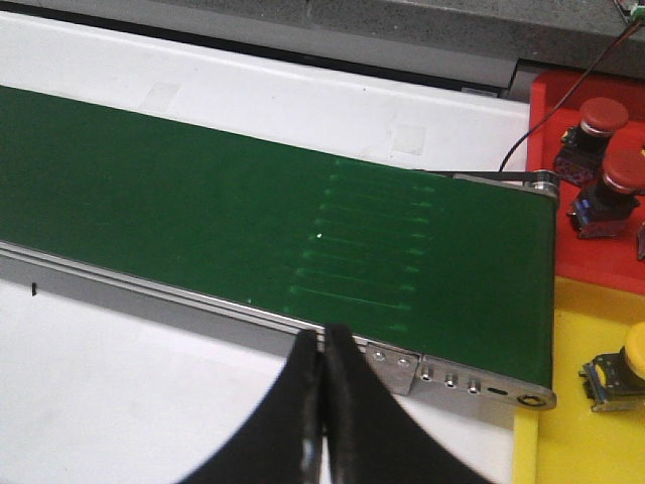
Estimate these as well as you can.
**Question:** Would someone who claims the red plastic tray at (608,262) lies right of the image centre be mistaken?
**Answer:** No

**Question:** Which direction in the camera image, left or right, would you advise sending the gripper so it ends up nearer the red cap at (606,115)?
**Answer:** Right

